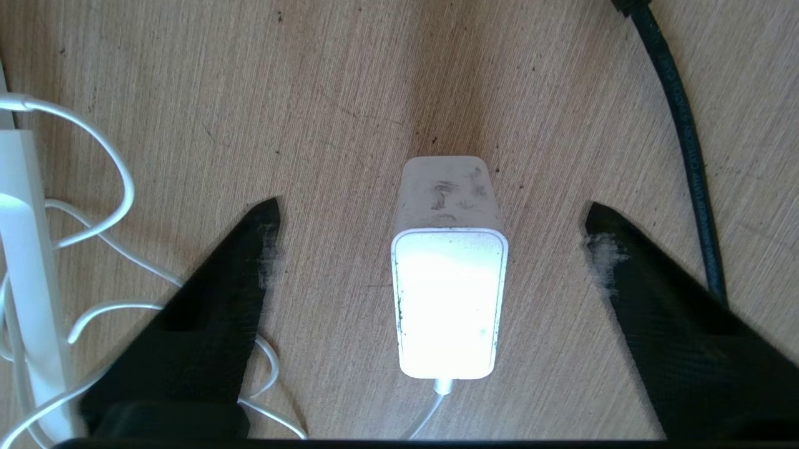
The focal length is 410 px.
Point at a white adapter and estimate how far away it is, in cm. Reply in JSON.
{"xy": [450, 242], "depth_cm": 9.3}
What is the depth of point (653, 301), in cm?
8.5
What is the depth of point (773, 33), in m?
0.126
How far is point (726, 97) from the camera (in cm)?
13.3
